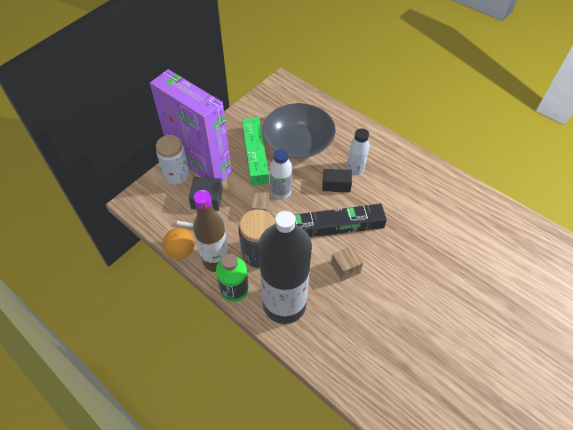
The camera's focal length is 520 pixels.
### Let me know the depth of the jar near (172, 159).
The camera is 113.3cm from the jar near (172, 159).

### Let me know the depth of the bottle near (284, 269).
The camera is 83.2cm from the bottle near (284, 269).

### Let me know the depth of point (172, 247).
The camera is 105.4cm from point (172, 247).

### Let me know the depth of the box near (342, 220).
The camera is 111.8cm from the box near (342, 220).

